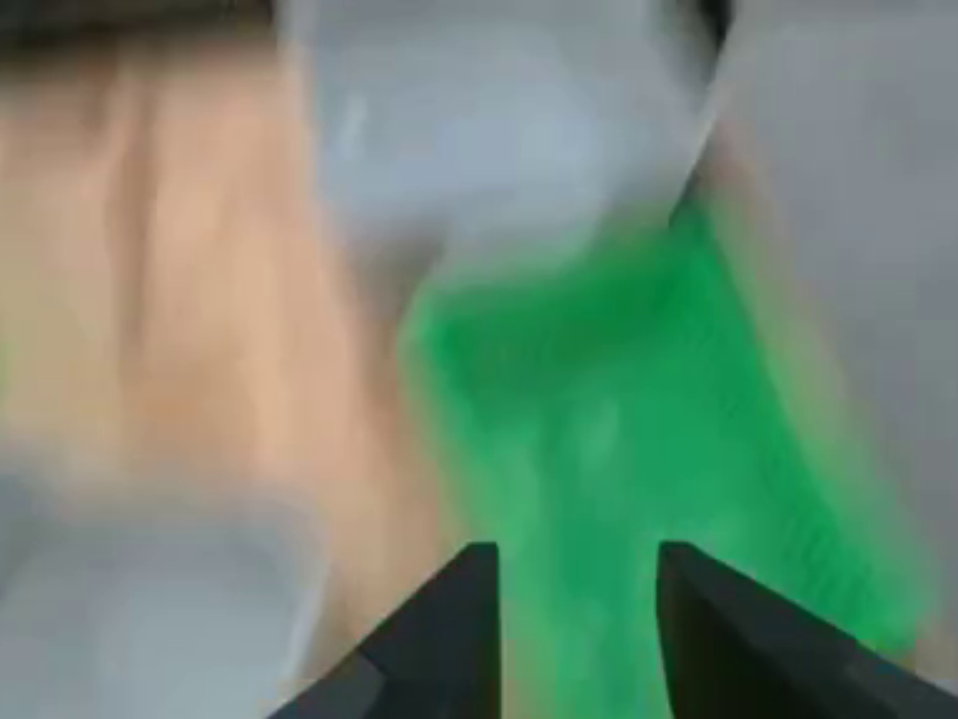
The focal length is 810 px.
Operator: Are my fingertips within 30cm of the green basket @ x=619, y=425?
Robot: yep
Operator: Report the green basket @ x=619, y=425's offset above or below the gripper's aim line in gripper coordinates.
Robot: down by 4.3cm
